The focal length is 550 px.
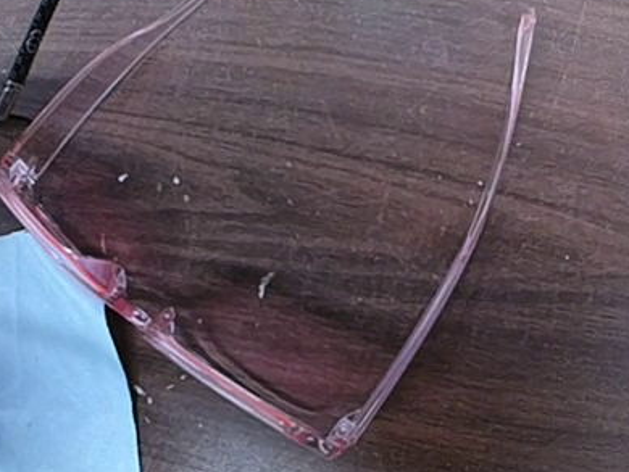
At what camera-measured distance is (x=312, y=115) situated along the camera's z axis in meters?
0.18

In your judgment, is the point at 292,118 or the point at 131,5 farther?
the point at 131,5

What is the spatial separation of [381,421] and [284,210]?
73 mm

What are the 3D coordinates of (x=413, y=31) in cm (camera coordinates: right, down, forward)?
(3.4, -7.3, 18.3)

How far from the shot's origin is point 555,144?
0.17 m

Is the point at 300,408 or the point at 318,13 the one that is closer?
the point at 300,408

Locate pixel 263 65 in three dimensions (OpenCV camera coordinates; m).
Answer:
(-0.018, -0.061, 0.189)

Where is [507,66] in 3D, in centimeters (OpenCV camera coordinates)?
(6.6, -5.9, 17.5)

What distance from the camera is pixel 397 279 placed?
16.7 cm

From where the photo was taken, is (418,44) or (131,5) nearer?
(418,44)

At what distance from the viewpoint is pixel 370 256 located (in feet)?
0.56

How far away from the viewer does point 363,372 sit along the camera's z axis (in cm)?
16.3

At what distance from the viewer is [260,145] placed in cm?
18.3

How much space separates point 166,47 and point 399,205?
0.11m

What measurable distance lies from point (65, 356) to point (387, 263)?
11.8 centimetres

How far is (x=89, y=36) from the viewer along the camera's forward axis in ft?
0.68

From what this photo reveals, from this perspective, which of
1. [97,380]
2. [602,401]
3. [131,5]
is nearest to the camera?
[602,401]

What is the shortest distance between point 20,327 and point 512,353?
0.17 meters

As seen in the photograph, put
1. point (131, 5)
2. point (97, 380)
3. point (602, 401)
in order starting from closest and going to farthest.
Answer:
point (602, 401) → point (97, 380) → point (131, 5)

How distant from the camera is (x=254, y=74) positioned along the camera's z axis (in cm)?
18.9

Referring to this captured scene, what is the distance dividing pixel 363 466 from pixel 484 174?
0.327ft

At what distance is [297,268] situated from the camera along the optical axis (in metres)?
0.17

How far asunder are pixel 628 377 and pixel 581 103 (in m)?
0.09
